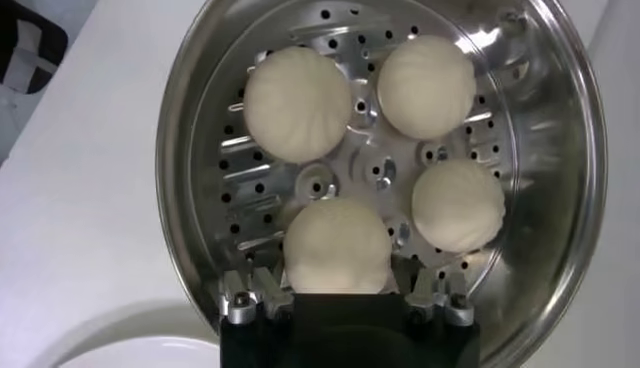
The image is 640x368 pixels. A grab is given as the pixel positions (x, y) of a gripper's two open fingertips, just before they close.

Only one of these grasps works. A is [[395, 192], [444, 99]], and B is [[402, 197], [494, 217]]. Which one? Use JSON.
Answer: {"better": "B", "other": "misses"}

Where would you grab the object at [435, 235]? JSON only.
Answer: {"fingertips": [[438, 258], [463, 150]]}

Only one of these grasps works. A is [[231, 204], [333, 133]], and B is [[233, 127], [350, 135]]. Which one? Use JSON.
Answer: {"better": "B", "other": "finger_hits_object"}

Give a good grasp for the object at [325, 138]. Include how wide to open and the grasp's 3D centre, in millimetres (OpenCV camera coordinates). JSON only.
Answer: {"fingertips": [[278, 45], [294, 174]], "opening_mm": 90, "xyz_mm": [-26, -52, 228]}

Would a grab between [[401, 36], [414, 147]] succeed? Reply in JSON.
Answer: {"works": true}

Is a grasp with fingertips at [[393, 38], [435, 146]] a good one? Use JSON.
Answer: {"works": true}

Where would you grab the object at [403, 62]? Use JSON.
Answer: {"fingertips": [[395, 37], [440, 143]]}

